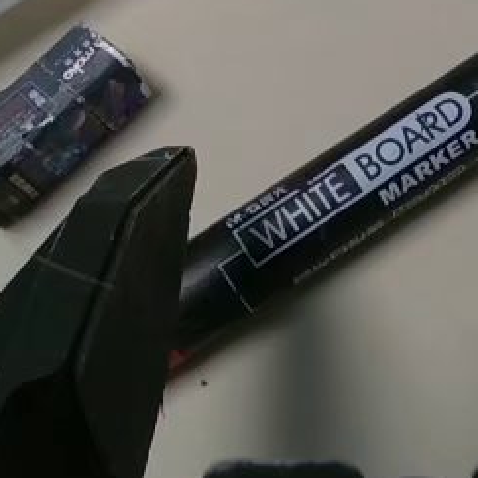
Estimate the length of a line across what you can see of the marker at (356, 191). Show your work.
Physical size ≈ 1.8 cm
Endpoints: (329, 149), (382, 229)
Size in pixels = √((382 - 329)² + (229 - 149)²) = 96 px
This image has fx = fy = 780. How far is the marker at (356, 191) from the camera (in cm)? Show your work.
Distance = focal length × physical size / size in pixels = 780 × 1.8 / 96 = 14.6 cm
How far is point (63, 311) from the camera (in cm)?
8.3
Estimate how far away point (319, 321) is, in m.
0.150
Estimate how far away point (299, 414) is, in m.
0.143
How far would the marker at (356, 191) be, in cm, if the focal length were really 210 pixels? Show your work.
Distance = focal length × physical size / size in pixels = 210 × 1.8 / 96 = 3.9 cm
